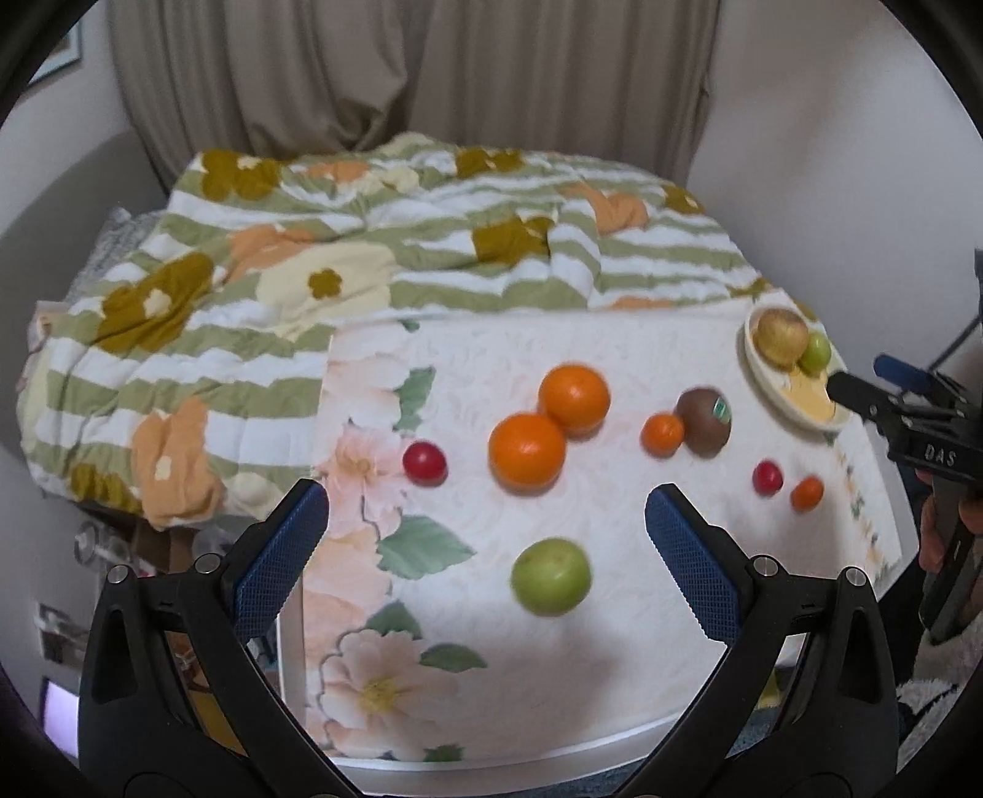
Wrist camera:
To end up at the small mandarin, should the red fruit at (424, 462) be nudged left or right?
A: left B: right
B

Is the gripper opening of 1 centimetre wide enough to fit around the red fruit at (424, 462)?
A: No B: Yes
A

In camera-relative terms, what left/right, up/down and forward/back movement carries the brown kiwi at (703, 421) to the position of the small mandarin at (662, 433)?
A: 4.2 centimetres to the right, 0.8 centimetres down and 0.1 centimetres back B: 4.2 centimetres to the left, 0.8 centimetres down and 0.1 centimetres back
B

right or left: where does the green apple have to go to get to the brown kiwi?
A: left B: right
B

To head to the brown kiwi, should the green apple move down or up in the image?
A: up B: down
A

